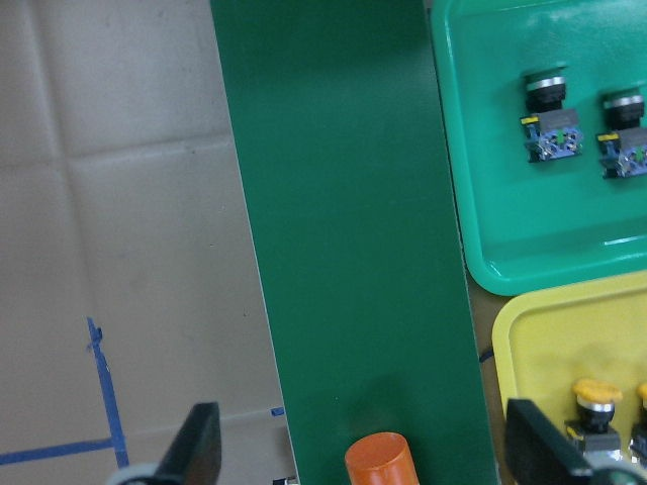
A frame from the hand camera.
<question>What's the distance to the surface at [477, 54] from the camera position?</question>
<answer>Around 0.402m.</answer>
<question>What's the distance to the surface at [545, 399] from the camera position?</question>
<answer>Around 0.427m.</answer>
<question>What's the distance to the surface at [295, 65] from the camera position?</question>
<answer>Around 0.325m.</answer>
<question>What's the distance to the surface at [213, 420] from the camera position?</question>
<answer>Around 0.138m.</answer>
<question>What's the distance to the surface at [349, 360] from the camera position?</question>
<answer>Around 0.343m.</answer>
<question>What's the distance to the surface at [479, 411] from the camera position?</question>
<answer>Around 0.350m.</answer>
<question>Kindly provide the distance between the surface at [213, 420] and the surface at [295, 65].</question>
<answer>Roughly 0.256m.</answer>
